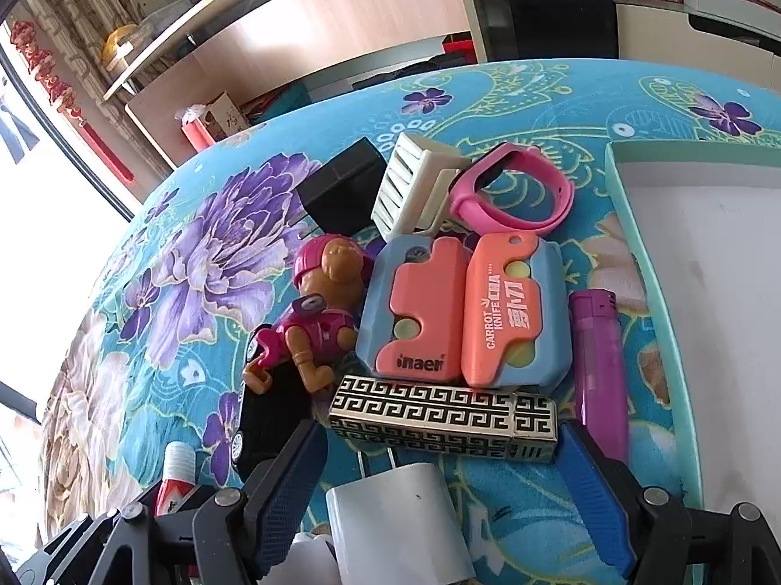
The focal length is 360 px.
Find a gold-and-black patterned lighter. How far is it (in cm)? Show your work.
Location: (443, 417)
Endpoints: (440, 452), (447, 385)
Size in pixels = √((447 - 440)² + (452 - 385)²) = 67 px
True size ≈ 2.3 cm
Depth = focal length × true size / size in pixels = 360 × 2.3 / 67 = 12.4 cm
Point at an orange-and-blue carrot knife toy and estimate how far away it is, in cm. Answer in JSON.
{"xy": [492, 333], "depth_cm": 12.9}
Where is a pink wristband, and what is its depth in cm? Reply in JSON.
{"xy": [511, 189], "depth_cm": 18.7}
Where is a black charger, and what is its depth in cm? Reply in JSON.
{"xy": [344, 184], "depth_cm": 17.3}
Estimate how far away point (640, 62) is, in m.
0.226
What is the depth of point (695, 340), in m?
0.119
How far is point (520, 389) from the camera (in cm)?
12.2
